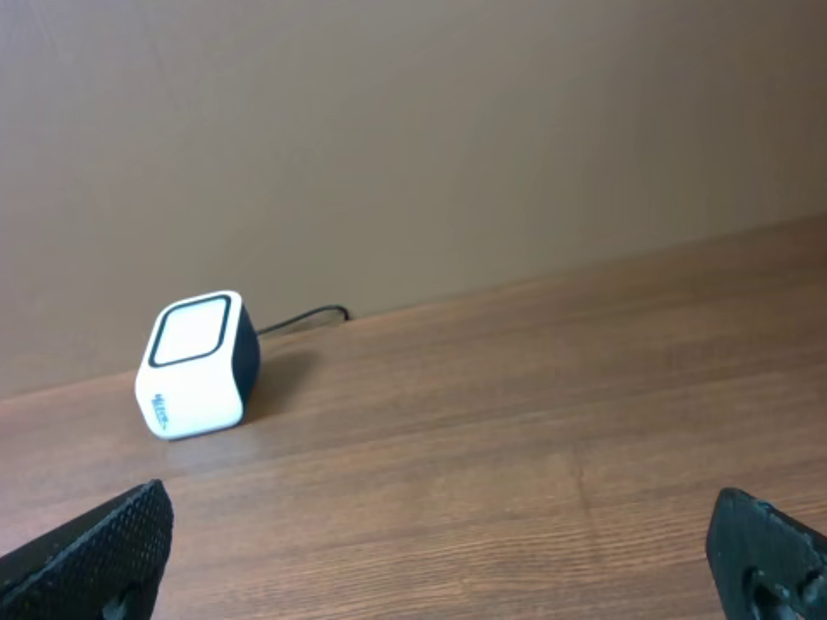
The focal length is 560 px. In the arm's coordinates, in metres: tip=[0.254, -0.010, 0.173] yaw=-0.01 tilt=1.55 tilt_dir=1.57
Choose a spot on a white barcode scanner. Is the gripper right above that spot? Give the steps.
White barcode scanner: at (197, 367)
Spot straight below the gripper: below the picture
Error right in the picture ≈ -0.246 m
Error up in the picture ≈ 0.338 m
Picture right, in the arm's axes = (cos(yaw), sin(yaw)) = (cos(-0.01), sin(-0.01)) = (1.000, -0.010)
Picture up, in the arm's axes = (-sin(yaw), cos(yaw)) = (0.010, 1.000)
Move = error right · picture right + error up · picture up = -0.246 · (1.000, -0.010) + 0.338 · (0.010, 1.000) = (-0.243, 0.340) m
Target = tip + move = (0.254, -0.010) + (-0.243, 0.340) = (0.011, 0.330) m
Length of the move = √((-0.243)² + 0.340²) = 0.418 m
Lined up (within 0.02 m)? 0.418 ≥ 0.02, so no
